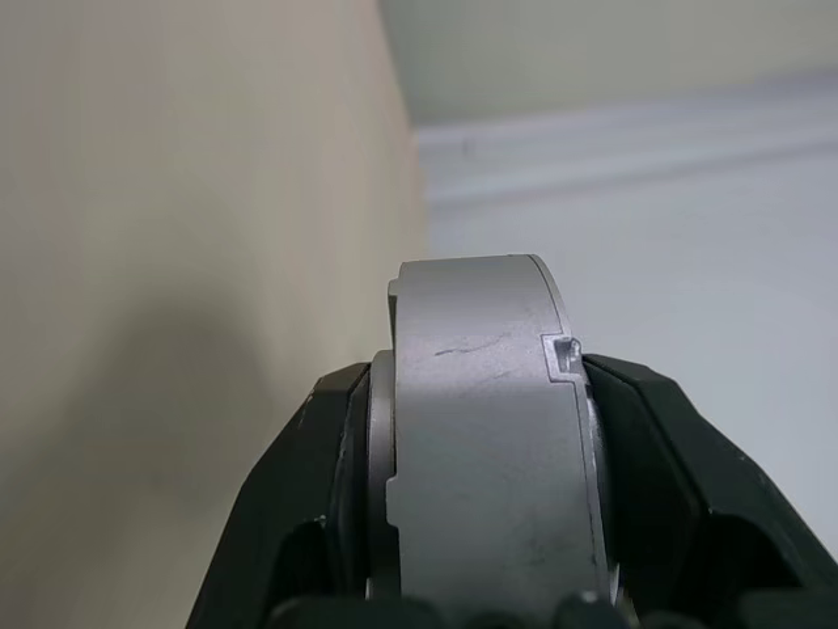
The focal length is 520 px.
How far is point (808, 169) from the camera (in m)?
0.835
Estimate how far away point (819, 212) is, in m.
0.814
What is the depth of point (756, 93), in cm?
88.2
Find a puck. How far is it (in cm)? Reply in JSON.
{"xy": [485, 498], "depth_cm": 6.9}
